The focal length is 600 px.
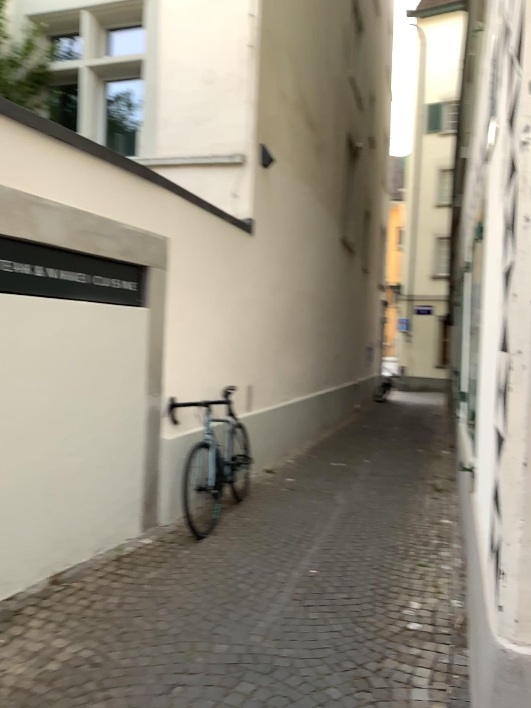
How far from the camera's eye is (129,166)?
3900mm

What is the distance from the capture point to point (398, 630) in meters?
2.94

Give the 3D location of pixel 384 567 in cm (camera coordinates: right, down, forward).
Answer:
(75, 137, 379)

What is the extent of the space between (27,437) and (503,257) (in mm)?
2527

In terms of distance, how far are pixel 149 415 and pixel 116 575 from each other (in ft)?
3.90

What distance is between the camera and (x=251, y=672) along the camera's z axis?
2598mm

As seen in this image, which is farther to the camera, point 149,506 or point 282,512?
point 282,512

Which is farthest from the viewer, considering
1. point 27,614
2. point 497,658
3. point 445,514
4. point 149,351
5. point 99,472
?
point 445,514

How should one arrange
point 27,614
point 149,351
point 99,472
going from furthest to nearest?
point 149,351 > point 99,472 > point 27,614

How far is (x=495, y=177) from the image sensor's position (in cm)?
208

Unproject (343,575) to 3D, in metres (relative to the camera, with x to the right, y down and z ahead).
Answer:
(0.47, 1.37, 3.66)

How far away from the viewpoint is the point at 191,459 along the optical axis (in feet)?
15.9

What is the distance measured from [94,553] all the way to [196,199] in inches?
109

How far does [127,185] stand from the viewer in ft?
12.8

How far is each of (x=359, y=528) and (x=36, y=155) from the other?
3383mm

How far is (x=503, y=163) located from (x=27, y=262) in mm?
2444

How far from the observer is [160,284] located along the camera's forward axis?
4285 millimetres

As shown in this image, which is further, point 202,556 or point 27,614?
point 202,556

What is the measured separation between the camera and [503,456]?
168 cm

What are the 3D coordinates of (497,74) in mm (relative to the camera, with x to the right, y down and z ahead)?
(787, -943, 2027)

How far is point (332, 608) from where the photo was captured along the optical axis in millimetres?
3211

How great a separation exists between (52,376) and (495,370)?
2.44m
